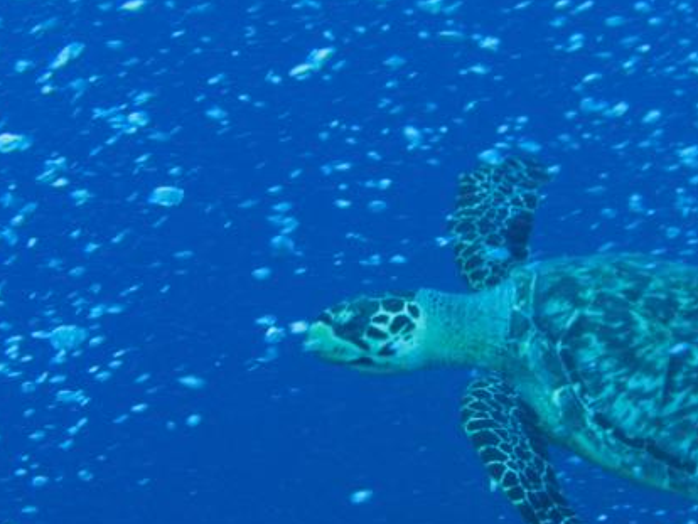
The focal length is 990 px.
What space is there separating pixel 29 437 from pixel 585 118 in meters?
8.76

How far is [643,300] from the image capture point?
4.77 m

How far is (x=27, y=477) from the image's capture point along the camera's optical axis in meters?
13.4

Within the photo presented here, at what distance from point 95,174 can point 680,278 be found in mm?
9647

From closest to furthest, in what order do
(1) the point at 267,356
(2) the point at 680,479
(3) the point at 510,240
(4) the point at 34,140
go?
(2) the point at 680,479 → (3) the point at 510,240 → (1) the point at 267,356 → (4) the point at 34,140

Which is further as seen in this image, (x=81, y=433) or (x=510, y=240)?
(x=81, y=433)

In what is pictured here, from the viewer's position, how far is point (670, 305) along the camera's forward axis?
4729 millimetres

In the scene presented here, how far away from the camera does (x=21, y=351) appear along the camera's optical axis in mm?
13311

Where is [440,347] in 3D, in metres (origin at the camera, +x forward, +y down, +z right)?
(5.47, 0.48, 0.51)

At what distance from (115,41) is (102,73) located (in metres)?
0.51

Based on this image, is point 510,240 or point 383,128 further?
point 383,128

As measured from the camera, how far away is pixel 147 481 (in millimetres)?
12044

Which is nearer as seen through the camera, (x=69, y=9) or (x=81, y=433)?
(x=81, y=433)

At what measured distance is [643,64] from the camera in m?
14.8

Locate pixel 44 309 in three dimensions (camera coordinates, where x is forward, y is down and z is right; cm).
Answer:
(1285, 62, -398)

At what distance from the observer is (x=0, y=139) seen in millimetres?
14934

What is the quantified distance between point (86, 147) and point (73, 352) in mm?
2823

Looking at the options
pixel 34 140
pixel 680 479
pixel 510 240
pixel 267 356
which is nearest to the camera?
pixel 680 479

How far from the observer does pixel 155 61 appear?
1391 cm

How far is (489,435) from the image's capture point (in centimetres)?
478

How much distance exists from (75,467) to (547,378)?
30.1 ft

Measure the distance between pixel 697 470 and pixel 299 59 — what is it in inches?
410

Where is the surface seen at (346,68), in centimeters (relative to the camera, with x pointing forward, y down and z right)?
(1363, -263, -4)
